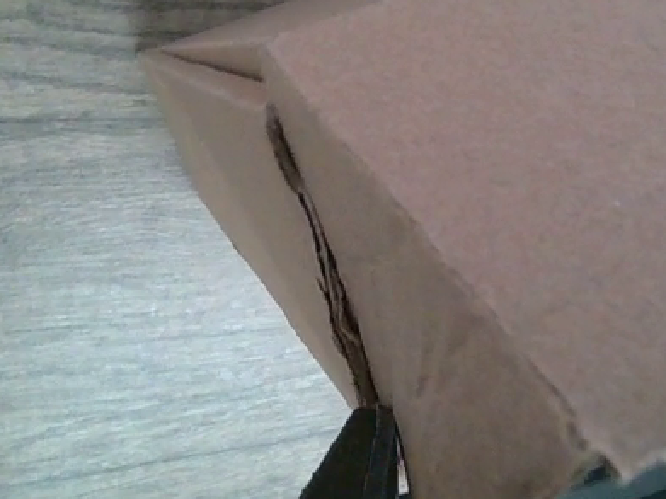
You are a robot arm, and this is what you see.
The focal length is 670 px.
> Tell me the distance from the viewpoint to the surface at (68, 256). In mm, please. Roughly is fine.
approximately 253 mm
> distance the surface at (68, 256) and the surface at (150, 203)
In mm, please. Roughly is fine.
approximately 34 mm
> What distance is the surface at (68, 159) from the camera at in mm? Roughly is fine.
approximately 245 mm
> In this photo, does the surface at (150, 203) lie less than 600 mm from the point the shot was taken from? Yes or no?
yes
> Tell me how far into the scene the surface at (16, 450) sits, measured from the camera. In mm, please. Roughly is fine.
approximately 266 mm
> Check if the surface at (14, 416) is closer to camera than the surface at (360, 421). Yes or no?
no
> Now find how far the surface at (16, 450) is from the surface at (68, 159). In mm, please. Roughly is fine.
approximately 111 mm
